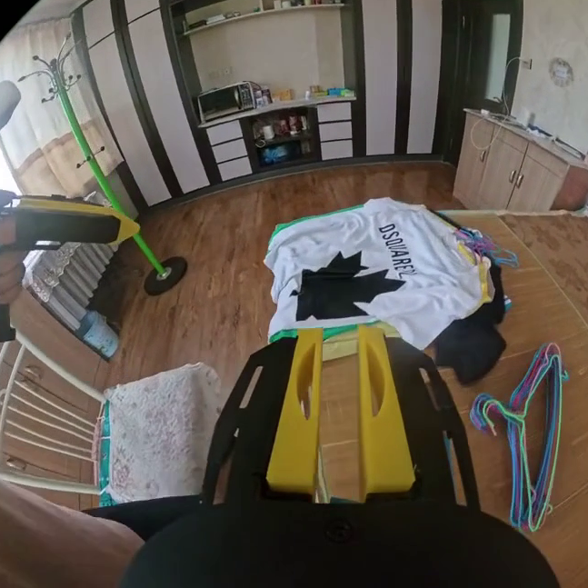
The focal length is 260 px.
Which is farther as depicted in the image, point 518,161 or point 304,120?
point 304,120

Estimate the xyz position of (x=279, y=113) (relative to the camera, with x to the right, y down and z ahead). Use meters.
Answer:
(-0.278, -2.358, 2.953)

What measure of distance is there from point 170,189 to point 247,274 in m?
2.380

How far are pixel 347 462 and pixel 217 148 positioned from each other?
12.062 feet

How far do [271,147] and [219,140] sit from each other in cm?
69.5

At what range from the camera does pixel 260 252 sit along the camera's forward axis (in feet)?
7.619

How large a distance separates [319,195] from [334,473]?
9.140 feet

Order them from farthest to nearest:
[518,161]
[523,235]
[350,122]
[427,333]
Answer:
1. [350,122]
2. [518,161]
3. [523,235]
4. [427,333]

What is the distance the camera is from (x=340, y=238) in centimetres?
107.1

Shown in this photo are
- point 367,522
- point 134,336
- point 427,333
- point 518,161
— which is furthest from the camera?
point 134,336

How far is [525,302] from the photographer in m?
0.772

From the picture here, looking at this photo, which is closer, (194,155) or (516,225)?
(516,225)

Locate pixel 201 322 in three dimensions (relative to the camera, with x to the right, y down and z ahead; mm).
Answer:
(-738, 205, 1975)

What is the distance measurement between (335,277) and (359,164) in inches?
117.30

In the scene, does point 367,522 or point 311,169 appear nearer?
point 367,522

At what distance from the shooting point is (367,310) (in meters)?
0.806

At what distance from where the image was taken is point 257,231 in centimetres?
262.0

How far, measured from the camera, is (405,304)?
2.516ft

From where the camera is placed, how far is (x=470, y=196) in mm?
2111

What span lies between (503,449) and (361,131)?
354.9 cm

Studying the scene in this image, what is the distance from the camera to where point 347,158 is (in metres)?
3.211

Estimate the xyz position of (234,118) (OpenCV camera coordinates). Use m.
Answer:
(-0.804, -2.179, 2.817)

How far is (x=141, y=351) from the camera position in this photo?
1.940m
